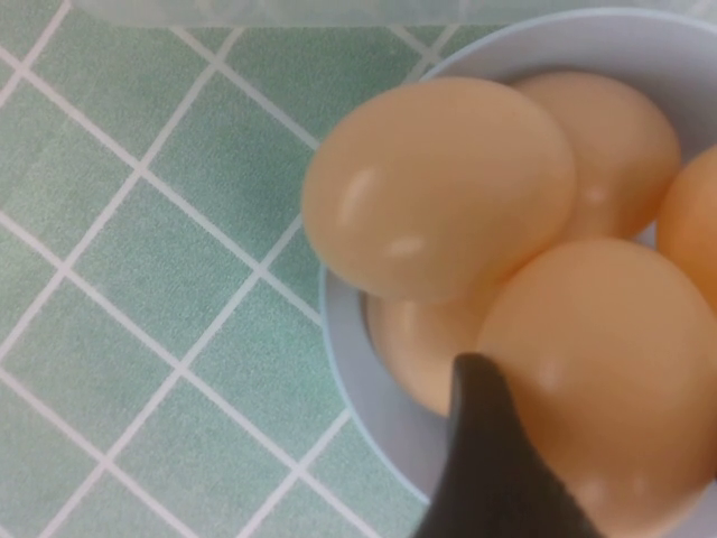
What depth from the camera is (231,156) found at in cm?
20.3

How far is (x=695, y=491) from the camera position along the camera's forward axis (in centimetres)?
11.0

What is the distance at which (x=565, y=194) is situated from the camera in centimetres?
13.0

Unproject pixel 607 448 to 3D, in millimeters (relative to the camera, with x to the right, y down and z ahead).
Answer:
(40, 27, 105)

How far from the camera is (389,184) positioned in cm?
12.4

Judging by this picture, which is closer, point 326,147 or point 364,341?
point 326,147

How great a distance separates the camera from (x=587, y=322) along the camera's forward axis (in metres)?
0.110

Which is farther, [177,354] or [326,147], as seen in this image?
[177,354]

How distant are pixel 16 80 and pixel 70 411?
0.345ft

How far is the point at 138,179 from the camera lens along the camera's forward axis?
208 mm

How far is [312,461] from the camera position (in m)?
0.207

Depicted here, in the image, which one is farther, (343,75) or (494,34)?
(343,75)

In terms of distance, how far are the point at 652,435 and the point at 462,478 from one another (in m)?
0.045

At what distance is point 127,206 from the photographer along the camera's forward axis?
20.9 cm

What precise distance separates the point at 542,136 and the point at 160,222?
12.4 cm

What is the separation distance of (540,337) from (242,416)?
12.1 centimetres

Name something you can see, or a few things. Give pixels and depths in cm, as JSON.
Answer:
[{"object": "bowl", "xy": [356, 376], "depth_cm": 16.2}, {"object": "egg", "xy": [611, 371], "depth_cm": 10.6}]

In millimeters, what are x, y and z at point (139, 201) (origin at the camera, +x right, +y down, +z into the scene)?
(-64, -23, 209)
